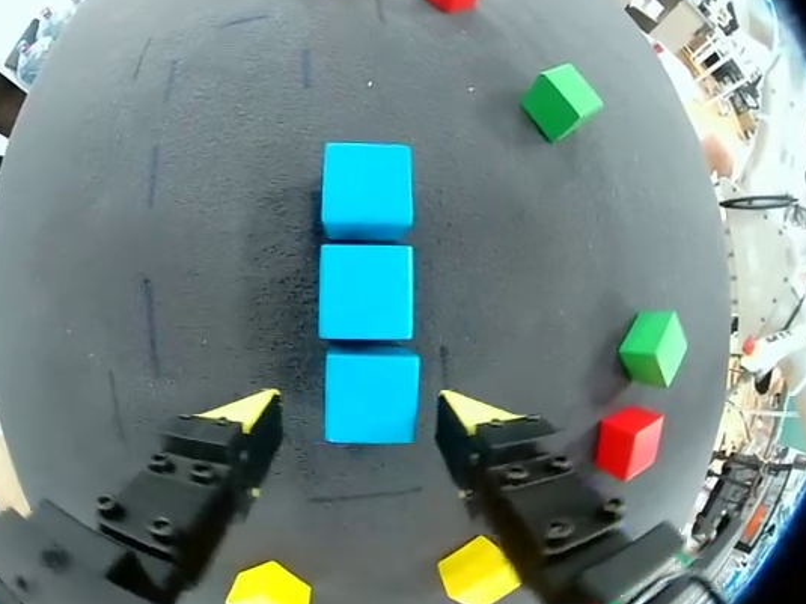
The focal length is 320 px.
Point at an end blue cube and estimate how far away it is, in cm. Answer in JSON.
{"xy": [372, 393], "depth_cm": 9.5}
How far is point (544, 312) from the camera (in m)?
0.13
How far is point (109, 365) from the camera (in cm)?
12.1
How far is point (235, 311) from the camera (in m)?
0.13
